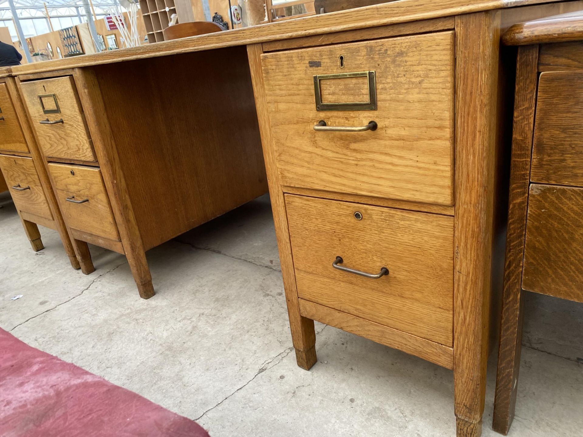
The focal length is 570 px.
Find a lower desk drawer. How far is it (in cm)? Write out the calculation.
Pixel: (371, 253)
Edge pixels: (288, 221), (452, 300)
Size in the image = sqrt((452 - 288)^2 + (300 - 221)^2) = 182 px
Physical size ≈ 32.5 cm
Depth = focal length * physical size / size in the image = 570 * 32.5 / 182 = 101.8 cm
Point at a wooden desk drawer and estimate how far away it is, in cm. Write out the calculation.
Pixel: (396, 117)
Edge pixels: (268, 106), (451, 126)
Size in the image = sqrt((451 - 268)^2 + (126 - 106)^2) = 184 px
Physical size ≈ 29.7 cm
Depth = focal length * physical size / size in the image = 570 * 29.7 / 184 = 92.0 cm
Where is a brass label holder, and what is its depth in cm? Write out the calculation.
Pixel: (347, 104)
Edge pixels: (314, 94), (376, 91)
Size in the image = sqrt((376 - 314)^2 + (94 - 91)^2) = 62 px
Physical size ≈ 9.9 cm
Depth = focal length * physical size / size in the image = 570 * 9.9 / 62 = 91.0 cm
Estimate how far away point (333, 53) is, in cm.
91.7
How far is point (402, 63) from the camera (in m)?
0.856
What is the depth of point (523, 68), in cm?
81.4
